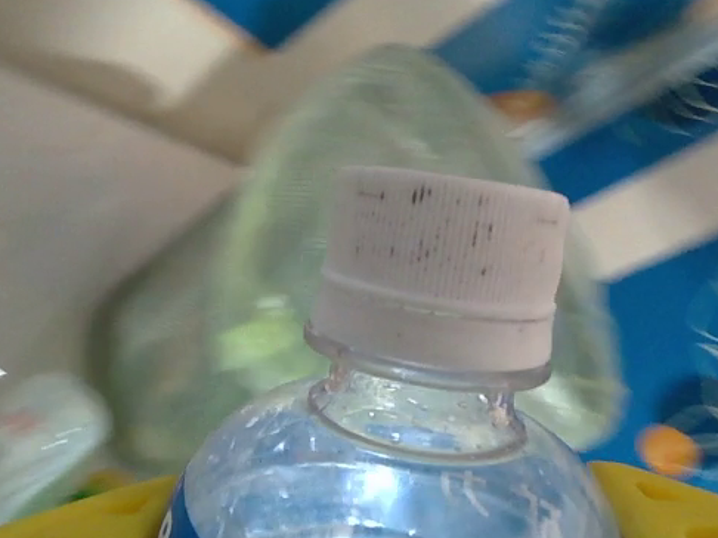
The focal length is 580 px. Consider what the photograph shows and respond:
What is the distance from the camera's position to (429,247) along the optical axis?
0.078 metres

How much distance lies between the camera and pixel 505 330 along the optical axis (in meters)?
0.078

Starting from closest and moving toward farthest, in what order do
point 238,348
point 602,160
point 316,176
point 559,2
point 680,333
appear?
point 316,176 < point 238,348 < point 559,2 < point 680,333 < point 602,160

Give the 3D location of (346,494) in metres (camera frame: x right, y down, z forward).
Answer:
(-0.002, 0.028, 0.070)

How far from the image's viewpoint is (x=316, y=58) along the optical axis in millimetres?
599

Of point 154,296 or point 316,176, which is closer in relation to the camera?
point 316,176

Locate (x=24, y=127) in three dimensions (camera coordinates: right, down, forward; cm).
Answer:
(-26.0, -11.0, 45.8)

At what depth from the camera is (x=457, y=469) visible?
0.072m

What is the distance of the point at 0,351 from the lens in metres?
0.335

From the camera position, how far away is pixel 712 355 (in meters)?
0.688

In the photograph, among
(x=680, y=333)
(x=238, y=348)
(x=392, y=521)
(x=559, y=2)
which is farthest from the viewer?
(x=680, y=333)

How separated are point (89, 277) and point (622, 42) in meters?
0.672

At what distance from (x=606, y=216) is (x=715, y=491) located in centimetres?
36.4

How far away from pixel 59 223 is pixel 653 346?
67.7 cm

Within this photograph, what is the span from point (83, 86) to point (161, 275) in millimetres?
276

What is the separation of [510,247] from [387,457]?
3.2 centimetres

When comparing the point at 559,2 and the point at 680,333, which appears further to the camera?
the point at 680,333

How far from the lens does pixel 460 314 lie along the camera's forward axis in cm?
7.7

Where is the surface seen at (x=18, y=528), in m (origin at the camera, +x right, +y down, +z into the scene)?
(-0.043, 0.032, 0.072)

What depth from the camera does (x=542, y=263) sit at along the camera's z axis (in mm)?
80

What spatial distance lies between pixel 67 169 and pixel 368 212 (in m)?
0.463

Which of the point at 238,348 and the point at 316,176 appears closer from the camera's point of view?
the point at 316,176

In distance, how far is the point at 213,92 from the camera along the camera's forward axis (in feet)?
1.968
